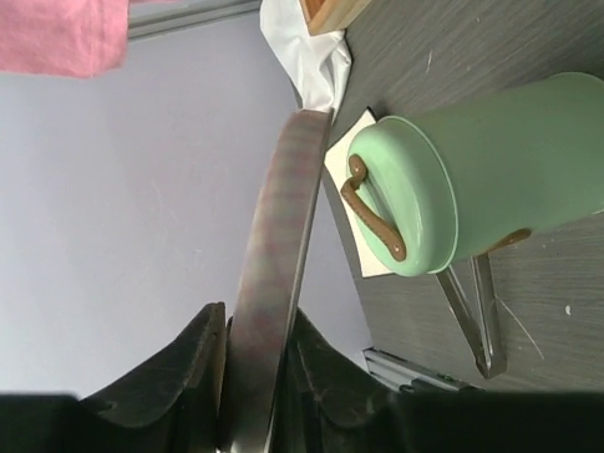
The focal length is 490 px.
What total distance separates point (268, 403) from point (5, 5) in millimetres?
269

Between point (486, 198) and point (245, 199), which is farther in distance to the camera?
point (245, 199)

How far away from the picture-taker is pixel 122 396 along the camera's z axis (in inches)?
2.84

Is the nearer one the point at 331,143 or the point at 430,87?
the point at 430,87

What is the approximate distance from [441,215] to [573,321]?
0.218m

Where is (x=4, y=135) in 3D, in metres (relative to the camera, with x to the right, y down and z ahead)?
(-0.539, -0.167, 0.847)

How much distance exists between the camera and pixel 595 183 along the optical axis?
33.9 centimetres

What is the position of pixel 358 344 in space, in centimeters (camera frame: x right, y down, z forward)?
(11.0, 23.4, 97.5)

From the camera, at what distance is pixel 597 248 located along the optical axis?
15.16 inches

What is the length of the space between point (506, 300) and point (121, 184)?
684 mm

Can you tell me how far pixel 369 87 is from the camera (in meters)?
0.647

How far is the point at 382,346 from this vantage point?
0.872m

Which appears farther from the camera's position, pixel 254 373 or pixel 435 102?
pixel 435 102

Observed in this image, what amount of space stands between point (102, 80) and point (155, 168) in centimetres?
19.1

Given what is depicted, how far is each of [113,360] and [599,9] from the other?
33.30 inches

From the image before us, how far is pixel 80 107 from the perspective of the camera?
34.85 inches

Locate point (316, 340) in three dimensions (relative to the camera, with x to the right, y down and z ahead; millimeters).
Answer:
(3, 25, 107)

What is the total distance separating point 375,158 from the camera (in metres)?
0.318

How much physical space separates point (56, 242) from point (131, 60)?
0.369 metres

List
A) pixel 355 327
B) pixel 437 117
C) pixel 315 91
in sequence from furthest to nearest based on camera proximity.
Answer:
pixel 355 327, pixel 315 91, pixel 437 117

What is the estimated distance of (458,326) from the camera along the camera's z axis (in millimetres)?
611

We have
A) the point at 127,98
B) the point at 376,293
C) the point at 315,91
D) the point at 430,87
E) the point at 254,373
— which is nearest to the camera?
the point at 254,373

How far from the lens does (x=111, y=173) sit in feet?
2.922
